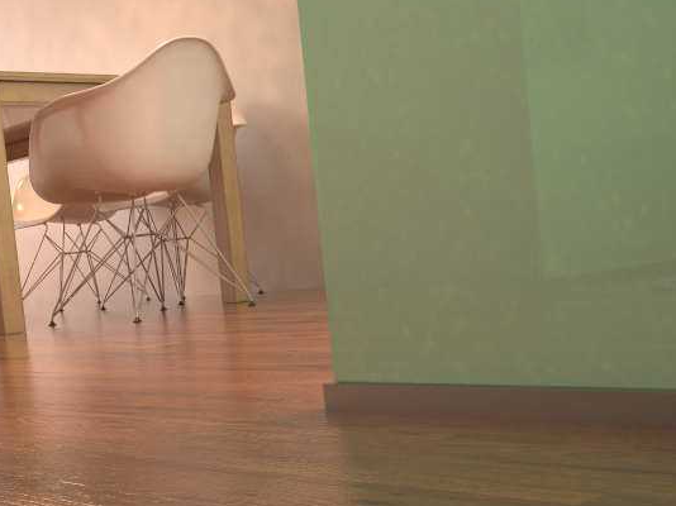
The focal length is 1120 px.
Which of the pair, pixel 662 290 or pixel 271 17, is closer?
pixel 662 290

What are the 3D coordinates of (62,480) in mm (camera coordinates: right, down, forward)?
(-226, 187, 895)

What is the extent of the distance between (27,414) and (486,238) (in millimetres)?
649

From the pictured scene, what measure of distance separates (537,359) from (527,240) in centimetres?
10

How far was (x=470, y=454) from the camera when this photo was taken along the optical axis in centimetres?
86

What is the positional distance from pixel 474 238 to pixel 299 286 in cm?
388

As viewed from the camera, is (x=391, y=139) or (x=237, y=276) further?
(x=237, y=276)

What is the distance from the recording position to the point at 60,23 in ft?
19.7

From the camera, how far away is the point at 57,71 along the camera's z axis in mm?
6066

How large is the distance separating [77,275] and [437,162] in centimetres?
527

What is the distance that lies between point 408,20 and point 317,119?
15 centimetres

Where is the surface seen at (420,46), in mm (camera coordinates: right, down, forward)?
(75, -191, 1059)

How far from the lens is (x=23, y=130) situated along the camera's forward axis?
4.63 m

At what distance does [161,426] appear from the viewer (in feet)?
3.75

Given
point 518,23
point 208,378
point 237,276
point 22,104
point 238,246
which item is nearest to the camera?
point 518,23

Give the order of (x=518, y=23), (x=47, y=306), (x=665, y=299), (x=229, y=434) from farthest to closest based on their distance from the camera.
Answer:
(x=47, y=306) > (x=229, y=434) > (x=518, y=23) > (x=665, y=299)

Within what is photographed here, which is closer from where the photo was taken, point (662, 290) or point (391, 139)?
point (662, 290)

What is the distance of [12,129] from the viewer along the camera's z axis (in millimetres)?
4548

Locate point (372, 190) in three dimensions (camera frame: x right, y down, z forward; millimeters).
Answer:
(33, -61, 1112)

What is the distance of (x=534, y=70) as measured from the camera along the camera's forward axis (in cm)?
98

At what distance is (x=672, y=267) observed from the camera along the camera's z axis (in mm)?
906

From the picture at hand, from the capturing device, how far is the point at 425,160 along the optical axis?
106cm

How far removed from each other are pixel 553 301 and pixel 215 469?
0.33 m
